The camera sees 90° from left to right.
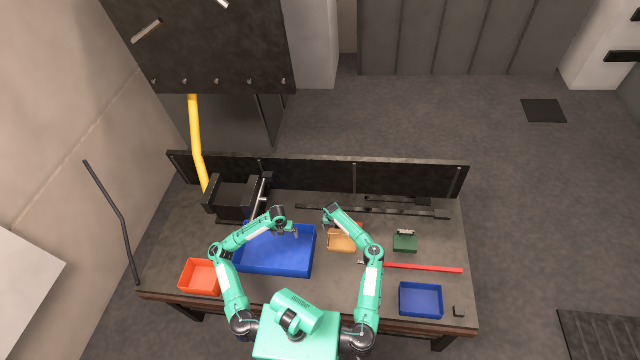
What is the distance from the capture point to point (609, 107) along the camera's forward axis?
12.051 ft

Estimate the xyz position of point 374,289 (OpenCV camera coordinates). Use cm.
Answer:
(24.0, 48.1, 140.7)

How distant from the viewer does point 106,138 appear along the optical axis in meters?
2.714

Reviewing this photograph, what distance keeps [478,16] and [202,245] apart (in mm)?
3800

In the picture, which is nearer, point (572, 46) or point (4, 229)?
point (4, 229)

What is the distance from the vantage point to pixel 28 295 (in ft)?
6.723

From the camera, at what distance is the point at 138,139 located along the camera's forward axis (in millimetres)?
3086

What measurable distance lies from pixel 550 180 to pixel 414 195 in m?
1.903

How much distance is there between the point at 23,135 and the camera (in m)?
2.095

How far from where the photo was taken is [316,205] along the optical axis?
2.190 m

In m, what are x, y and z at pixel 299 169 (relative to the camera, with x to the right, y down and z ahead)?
(-0.135, -0.069, 2.115)

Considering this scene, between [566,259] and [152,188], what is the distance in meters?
3.893

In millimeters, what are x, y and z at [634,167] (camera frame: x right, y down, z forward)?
(3099, -123, 3154)

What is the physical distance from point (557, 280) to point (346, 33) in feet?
12.762

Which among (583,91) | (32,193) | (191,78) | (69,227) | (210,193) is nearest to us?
(191,78)

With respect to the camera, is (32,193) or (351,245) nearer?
(351,245)

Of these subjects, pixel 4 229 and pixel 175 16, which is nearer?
pixel 175 16

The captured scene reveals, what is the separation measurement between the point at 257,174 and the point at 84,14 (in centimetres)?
189.2

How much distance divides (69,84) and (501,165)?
12.827ft

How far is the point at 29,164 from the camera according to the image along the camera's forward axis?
7.023ft

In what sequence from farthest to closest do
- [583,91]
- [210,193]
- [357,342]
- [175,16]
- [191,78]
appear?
[583,91]
[210,193]
[191,78]
[175,16]
[357,342]

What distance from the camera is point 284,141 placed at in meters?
3.836

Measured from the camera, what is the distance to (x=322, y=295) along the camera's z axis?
6.037ft
